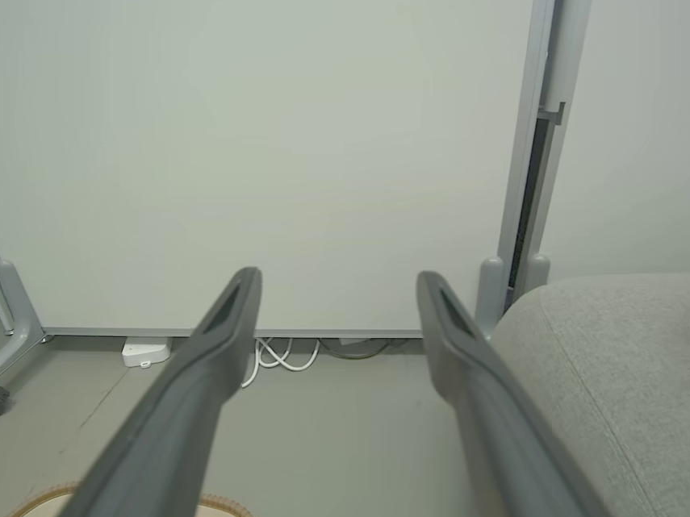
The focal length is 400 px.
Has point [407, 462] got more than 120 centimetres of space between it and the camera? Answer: No.
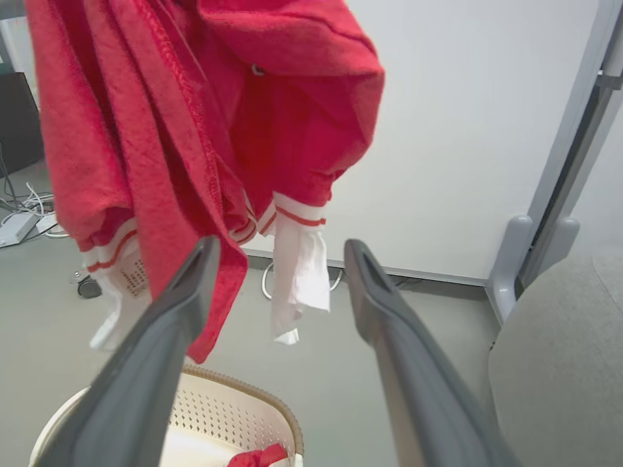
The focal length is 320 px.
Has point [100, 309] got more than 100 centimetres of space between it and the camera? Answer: No.
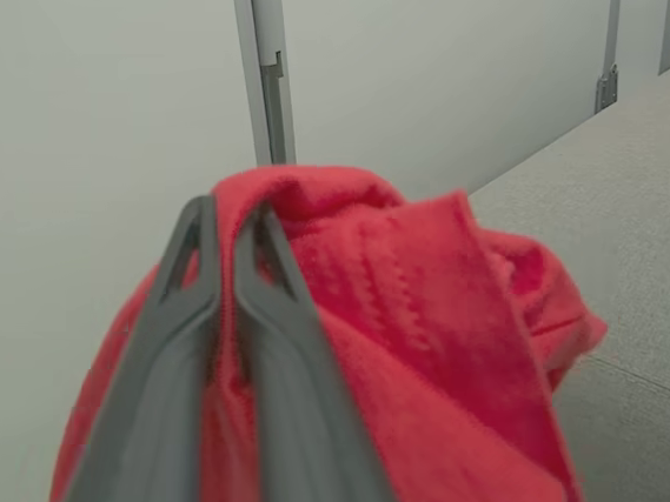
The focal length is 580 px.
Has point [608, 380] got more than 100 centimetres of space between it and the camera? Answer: No.
